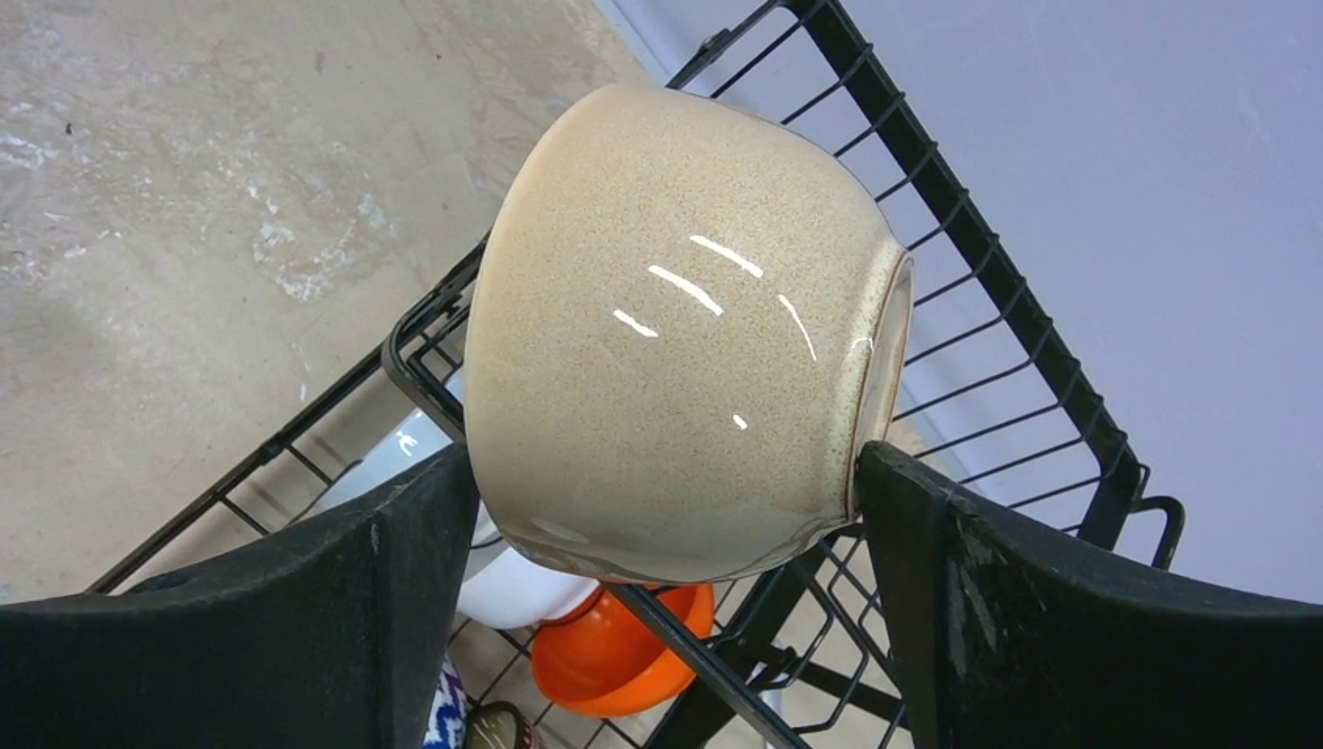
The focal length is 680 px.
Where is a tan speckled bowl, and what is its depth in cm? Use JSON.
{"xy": [691, 319], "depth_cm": 11.3}
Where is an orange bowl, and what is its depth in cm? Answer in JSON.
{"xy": [609, 671], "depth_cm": 34.6}
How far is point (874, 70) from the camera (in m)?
0.245
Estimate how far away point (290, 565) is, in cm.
8.0
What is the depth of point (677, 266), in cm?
11.3
